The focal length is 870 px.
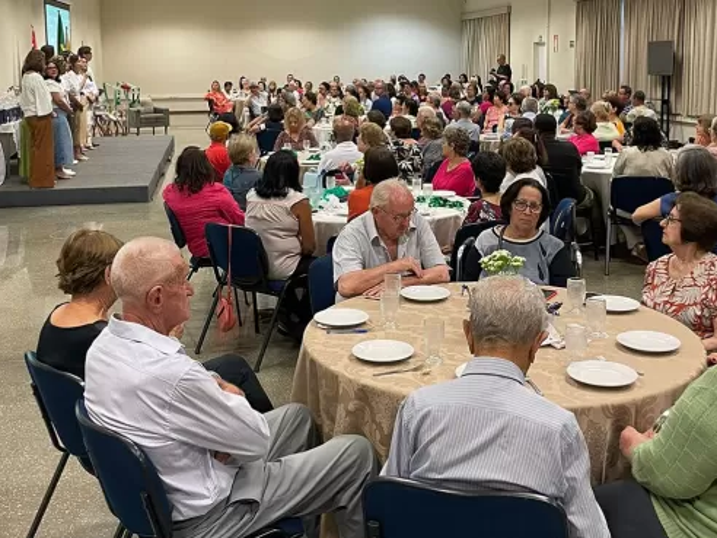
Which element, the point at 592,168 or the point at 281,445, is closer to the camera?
the point at 281,445

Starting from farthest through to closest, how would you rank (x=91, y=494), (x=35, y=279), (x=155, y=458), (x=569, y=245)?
(x=35, y=279)
(x=569, y=245)
(x=91, y=494)
(x=155, y=458)

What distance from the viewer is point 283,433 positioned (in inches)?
115

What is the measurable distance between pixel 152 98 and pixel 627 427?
25.6 metres

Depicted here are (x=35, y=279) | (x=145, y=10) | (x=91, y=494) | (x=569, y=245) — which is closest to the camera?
(x=91, y=494)

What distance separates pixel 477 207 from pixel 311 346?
2629 mm

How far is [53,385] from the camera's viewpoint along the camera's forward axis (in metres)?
2.68

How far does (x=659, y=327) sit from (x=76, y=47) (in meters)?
20.7

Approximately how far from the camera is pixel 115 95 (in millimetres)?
22370

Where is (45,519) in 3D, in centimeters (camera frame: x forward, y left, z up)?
(345, 124, -100)

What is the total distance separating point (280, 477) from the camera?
2546 millimetres

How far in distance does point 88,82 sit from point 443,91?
21.6ft

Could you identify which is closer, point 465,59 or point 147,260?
point 147,260

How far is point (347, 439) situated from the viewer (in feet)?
8.87

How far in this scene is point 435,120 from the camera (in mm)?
8463

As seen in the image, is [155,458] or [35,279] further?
[35,279]

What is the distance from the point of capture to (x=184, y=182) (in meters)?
5.62

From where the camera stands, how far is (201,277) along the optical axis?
7.21 m

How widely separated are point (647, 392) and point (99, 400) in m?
1.57

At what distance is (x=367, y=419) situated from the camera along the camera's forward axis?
8.94ft

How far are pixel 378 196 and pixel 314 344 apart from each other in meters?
1.14

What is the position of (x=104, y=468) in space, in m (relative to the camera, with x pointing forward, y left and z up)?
(2.29, 0.67, -0.53)

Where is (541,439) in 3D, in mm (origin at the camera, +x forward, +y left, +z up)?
(1879, -394, -368)
